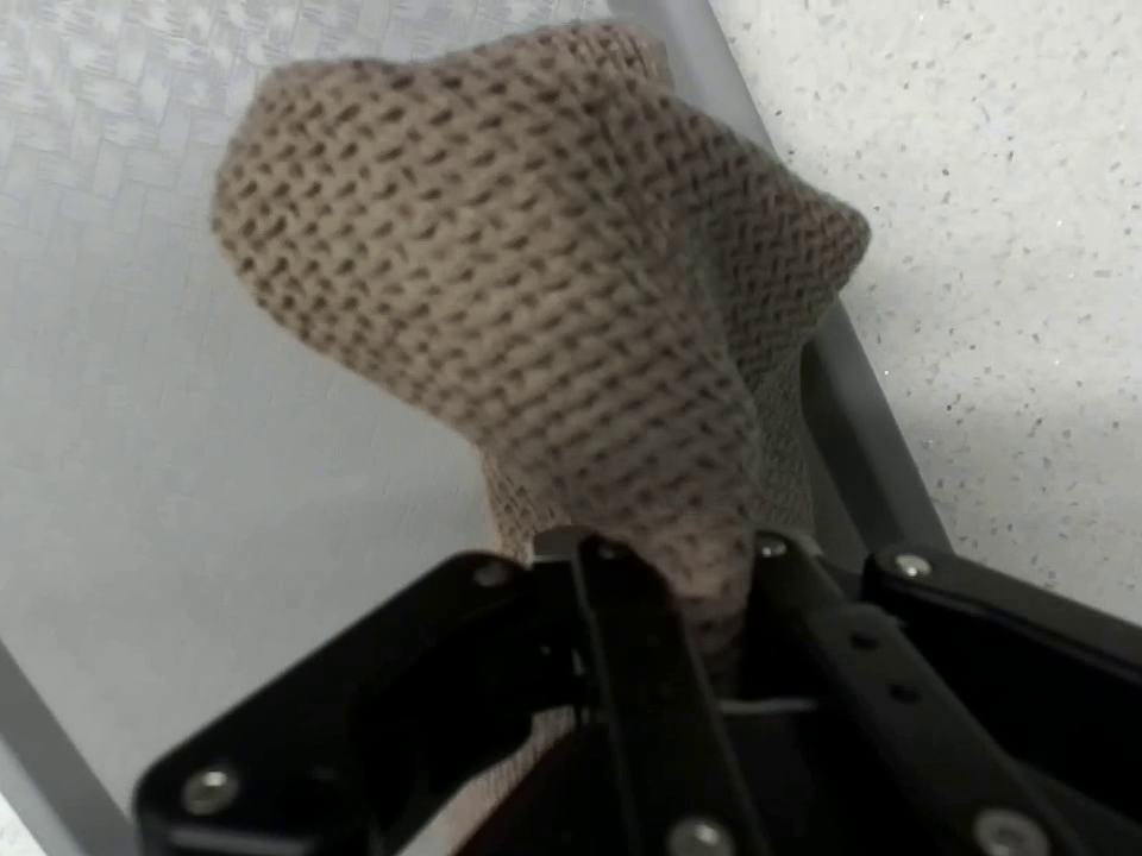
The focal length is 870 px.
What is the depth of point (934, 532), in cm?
26.6
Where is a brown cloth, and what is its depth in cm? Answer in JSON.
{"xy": [500, 224], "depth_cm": 11.3}
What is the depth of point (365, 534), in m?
0.280
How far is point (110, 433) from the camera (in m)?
0.274
